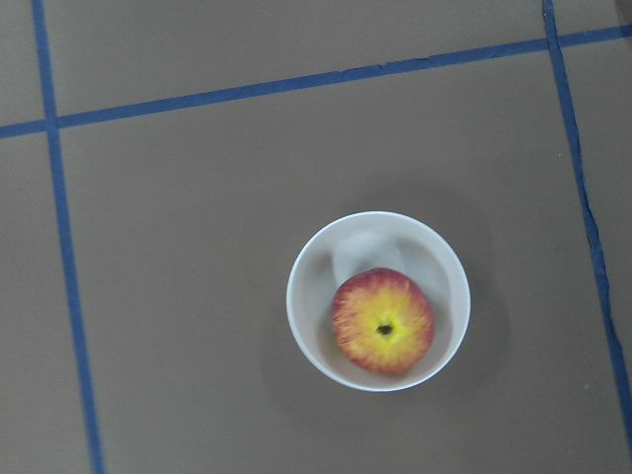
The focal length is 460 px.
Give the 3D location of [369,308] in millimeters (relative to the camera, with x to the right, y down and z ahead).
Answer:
(39, 51, 337)

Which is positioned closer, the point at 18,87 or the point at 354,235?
the point at 354,235

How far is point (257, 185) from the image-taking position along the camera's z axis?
392mm

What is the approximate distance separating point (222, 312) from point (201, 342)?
1.19 inches

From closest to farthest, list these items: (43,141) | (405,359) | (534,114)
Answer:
1. (405,359)
2. (534,114)
3. (43,141)

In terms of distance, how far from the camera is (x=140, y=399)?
385mm

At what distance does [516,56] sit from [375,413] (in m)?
0.317

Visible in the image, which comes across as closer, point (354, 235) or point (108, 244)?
point (354, 235)

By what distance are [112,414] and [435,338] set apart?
274 millimetres

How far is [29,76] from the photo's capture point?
1.365 ft

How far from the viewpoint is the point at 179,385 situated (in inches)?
15.10

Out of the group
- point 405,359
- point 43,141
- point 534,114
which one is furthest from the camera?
point 43,141

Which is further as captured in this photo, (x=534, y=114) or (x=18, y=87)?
(x=18, y=87)

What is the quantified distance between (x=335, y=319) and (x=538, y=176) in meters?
0.203

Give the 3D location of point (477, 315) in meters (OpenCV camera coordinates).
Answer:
(0.128, 0.060, 0.366)

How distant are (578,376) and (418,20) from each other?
32.0cm

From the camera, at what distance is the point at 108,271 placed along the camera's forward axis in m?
0.396

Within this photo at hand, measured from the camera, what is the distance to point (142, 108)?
15.93 inches

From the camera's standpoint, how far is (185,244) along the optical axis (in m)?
0.392

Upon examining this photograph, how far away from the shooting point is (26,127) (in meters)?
0.411

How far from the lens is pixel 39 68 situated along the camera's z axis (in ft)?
1.365

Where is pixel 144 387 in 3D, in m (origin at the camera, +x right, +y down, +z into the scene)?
(-0.144, 0.124, 0.385)

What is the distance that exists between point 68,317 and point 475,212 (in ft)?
1.163
